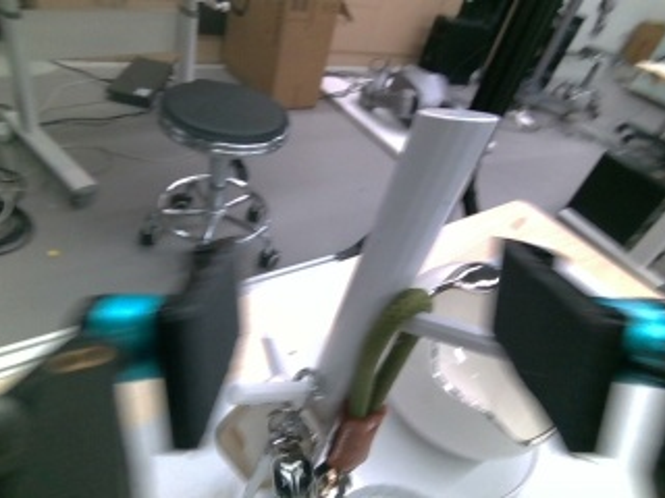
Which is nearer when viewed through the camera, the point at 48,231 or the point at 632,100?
the point at 48,231

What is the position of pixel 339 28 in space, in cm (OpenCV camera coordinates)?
(4.3, -132.6, 269.6)

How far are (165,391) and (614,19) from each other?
4405 mm

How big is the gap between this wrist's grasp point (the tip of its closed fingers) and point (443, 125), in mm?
44

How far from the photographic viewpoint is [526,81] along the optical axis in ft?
10.43

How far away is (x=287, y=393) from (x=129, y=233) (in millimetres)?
1284

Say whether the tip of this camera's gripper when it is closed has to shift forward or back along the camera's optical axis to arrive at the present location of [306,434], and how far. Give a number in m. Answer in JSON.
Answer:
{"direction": "forward", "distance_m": 0.072}

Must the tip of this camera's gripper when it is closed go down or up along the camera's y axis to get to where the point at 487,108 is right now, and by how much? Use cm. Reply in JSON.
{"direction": "up", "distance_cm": 40.7}

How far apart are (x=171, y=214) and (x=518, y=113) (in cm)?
253.0

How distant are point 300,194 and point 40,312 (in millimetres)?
922

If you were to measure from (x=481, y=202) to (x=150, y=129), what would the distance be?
1.41 metres

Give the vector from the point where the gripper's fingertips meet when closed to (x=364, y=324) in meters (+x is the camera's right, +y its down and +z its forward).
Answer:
(0.003, 0.018, 0.039)

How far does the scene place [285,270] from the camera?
4.450 feet

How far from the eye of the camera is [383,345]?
0.15 meters

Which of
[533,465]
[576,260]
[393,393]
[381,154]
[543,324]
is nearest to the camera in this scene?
[543,324]

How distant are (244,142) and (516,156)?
1895 mm

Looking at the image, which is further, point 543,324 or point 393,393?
point 393,393

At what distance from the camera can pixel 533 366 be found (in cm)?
8.6

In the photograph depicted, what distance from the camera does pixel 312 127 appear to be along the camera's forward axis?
2.13m

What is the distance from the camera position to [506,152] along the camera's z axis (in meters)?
2.48

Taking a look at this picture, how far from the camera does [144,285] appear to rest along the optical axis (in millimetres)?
1185

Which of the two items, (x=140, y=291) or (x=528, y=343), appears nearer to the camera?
(x=528, y=343)

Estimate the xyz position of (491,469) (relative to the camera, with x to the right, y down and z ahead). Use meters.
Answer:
(0.111, 0.155, 0.316)

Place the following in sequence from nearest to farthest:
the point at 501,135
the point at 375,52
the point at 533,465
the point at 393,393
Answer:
the point at 393,393, the point at 533,465, the point at 501,135, the point at 375,52

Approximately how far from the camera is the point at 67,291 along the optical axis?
43.78 inches

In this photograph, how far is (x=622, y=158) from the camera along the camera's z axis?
1878mm

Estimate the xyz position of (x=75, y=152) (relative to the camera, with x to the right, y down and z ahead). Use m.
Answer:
(-0.887, -0.334, 1.536)
